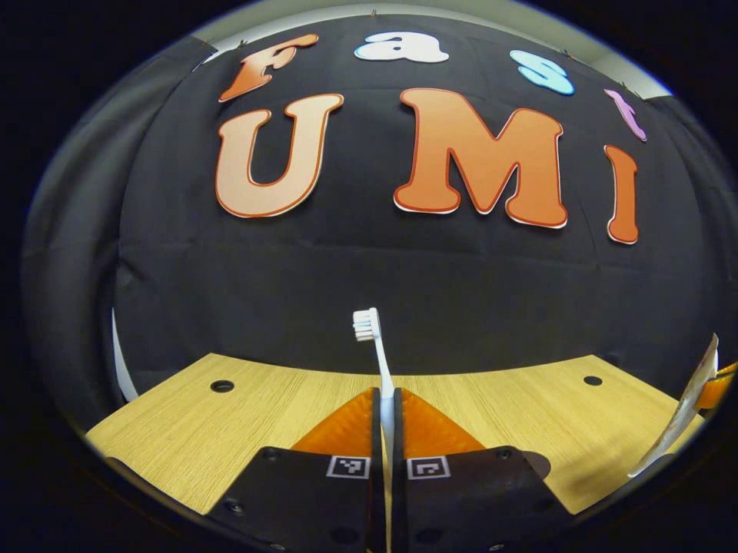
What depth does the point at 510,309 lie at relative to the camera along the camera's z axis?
48.2 centimetres

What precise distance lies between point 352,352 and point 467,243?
1.219 feet

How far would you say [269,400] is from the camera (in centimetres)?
42.0

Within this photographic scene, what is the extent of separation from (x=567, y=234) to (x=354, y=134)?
0.556m

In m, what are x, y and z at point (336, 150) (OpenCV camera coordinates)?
(-0.074, -0.302, 0.457)

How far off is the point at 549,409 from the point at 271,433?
535 mm

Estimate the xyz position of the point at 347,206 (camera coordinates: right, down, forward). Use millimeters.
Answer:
(-45, -159, 475)

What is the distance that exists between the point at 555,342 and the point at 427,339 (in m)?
0.361

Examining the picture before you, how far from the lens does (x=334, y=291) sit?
507 mm

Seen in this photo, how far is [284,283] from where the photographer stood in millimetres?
511

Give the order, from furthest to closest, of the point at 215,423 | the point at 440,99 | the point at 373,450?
1. the point at 440,99
2. the point at 215,423
3. the point at 373,450

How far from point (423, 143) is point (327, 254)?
33.8 centimetres

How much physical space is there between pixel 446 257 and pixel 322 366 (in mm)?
404

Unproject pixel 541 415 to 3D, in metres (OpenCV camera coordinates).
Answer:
(0.332, 0.311, 0.316)

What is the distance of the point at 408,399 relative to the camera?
12.6 cm

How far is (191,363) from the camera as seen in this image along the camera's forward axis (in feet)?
1.837

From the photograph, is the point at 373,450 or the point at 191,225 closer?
the point at 373,450

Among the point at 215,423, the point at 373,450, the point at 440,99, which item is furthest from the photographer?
the point at 440,99

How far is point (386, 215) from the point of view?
47.3 centimetres

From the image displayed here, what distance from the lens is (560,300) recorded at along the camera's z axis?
0.465 metres

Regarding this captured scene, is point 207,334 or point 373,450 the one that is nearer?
point 373,450

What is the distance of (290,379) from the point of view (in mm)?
517
